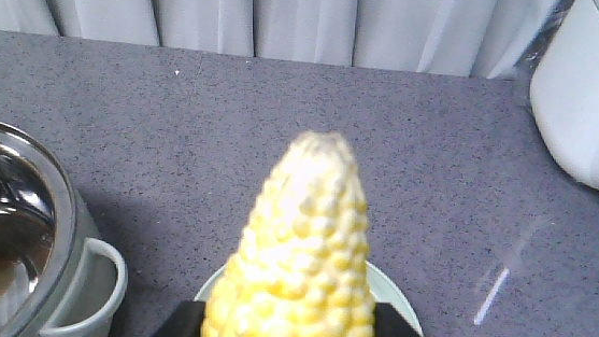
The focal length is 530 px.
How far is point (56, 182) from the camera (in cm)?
39.0
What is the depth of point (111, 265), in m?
0.394
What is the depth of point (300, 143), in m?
0.110
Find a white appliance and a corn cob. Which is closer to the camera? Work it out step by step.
White appliance: pixel (586, 80), depth ≈ 52.4 cm
Corn cob: pixel (293, 290), depth ≈ 10.0 cm
Depths: 10.0 < 52.4
Answer: corn cob
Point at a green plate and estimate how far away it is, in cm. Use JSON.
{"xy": [388, 294], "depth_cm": 46.3}
